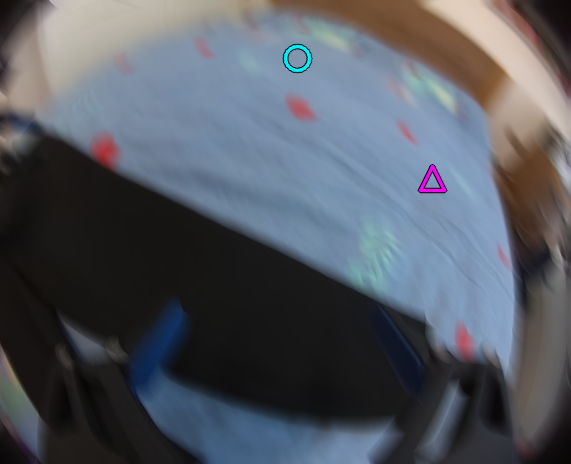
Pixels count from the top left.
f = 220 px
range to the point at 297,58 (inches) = 17.3
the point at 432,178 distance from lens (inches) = 13.1
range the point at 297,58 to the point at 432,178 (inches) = 17.9
